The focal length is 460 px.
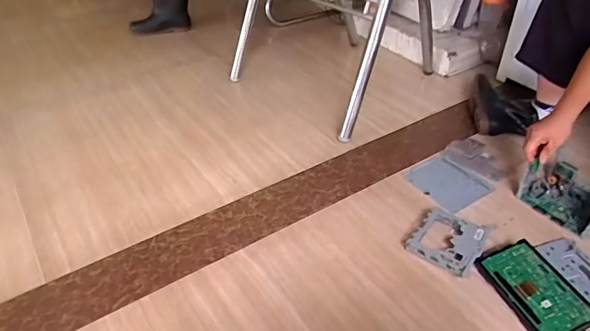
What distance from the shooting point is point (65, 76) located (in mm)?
1693

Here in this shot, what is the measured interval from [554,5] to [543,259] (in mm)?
550

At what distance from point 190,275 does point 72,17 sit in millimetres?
1728

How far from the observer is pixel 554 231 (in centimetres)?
101.6

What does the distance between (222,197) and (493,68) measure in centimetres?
97.0

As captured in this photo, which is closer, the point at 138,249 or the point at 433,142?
the point at 138,249

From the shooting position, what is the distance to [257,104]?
5.034ft

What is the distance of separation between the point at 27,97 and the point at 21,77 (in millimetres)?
200

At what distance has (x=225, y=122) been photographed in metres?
1.457

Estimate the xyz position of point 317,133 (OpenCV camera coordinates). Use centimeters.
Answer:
(6.7, -9.4, 137.2)

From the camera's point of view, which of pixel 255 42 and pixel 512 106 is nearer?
pixel 512 106

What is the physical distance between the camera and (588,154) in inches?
50.24

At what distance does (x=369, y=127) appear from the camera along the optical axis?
1.357 m

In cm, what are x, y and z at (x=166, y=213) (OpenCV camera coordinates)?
(-30.9, 11.6, 111.5)

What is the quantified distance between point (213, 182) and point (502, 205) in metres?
0.707

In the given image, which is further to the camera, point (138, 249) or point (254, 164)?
point (254, 164)

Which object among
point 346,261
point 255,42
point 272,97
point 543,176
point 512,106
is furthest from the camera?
point 255,42

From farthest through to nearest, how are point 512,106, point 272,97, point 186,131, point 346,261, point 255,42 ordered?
point 255,42
point 272,97
point 186,131
point 512,106
point 346,261

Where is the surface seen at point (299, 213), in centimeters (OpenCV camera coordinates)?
(1.1, 11.5, 112.2)

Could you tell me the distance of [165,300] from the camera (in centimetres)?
92.2

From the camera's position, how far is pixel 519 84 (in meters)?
1.422

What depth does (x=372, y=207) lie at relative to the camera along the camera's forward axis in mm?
1125

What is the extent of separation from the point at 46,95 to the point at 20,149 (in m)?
0.294
